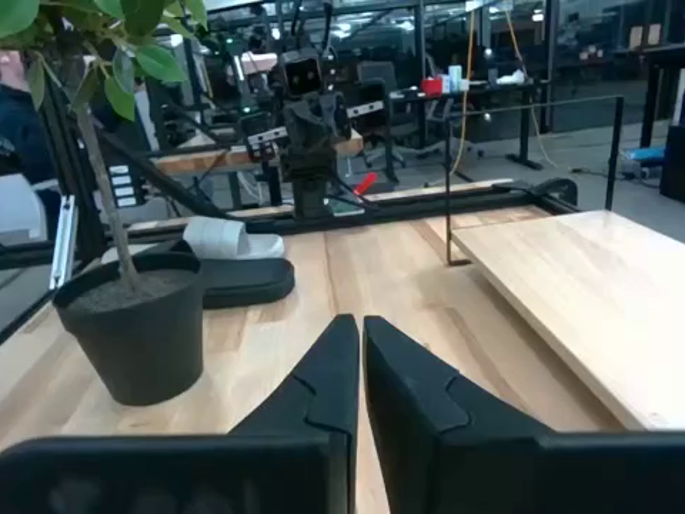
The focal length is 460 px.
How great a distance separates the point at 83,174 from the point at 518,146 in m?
5.229

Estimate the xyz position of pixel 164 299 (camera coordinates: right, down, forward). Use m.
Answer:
(-0.135, 0.032, 0.347)

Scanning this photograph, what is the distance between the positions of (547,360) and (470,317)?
3.57 inches

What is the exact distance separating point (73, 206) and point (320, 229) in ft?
1.260

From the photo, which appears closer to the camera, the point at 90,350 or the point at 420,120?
the point at 90,350

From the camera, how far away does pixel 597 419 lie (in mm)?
328

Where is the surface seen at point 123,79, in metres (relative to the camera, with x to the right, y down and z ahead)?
(-0.143, -0.116, 0.295)

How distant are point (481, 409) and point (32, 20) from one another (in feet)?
0.928

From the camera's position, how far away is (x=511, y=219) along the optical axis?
2.392ft

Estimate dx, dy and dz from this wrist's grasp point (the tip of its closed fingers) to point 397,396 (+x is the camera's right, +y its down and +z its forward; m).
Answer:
(0.003, 0.006, -0.031)

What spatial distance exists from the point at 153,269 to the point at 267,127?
236mm

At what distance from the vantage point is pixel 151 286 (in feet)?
1.297

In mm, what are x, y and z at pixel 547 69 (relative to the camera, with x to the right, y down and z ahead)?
(2051, -1884, 4696)

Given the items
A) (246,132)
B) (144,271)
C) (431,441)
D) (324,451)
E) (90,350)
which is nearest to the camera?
(324,451)

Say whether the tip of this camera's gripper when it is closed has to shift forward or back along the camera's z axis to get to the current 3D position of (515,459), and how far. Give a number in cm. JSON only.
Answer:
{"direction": "back", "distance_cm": 6.7}

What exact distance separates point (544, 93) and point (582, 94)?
39.4cm

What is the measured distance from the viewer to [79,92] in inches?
11.52

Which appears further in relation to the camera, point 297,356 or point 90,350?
point 297,356

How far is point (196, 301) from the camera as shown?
0.386 m

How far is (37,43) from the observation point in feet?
0.866

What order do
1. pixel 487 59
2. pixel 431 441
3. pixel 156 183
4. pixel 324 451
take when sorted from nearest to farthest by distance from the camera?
pixel 324 451
pixel 431 441
pixel 156 183
pixel 487 59

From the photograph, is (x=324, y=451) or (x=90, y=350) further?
(x=90, y=350)

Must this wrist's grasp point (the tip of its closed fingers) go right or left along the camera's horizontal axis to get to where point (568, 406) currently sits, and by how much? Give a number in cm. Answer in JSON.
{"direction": "right", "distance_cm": 15.7}

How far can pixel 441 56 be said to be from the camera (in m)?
4.657

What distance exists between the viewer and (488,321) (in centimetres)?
45.4

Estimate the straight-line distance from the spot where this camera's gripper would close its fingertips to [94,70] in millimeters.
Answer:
282

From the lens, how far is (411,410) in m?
0.071
